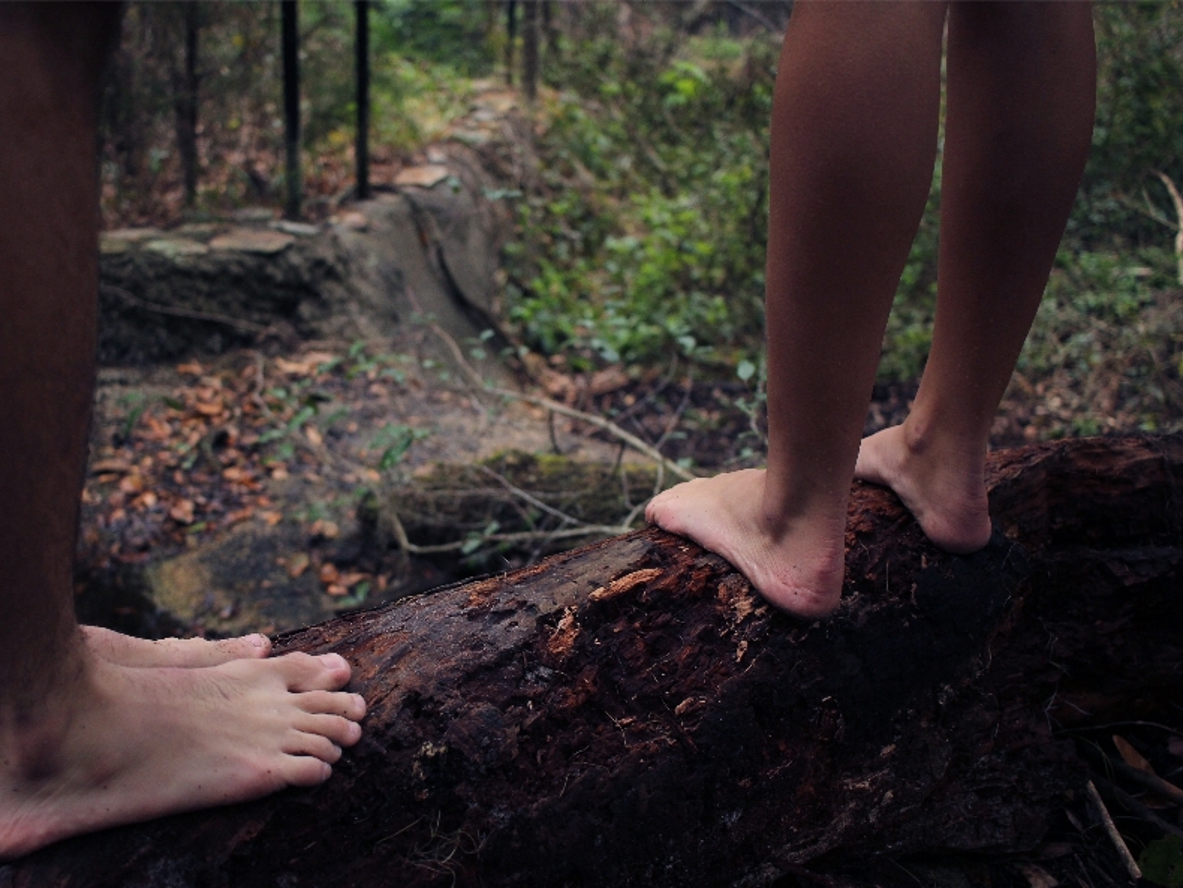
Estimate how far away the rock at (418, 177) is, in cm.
557.0
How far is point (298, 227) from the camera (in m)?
4.52
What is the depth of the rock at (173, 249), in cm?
412.9
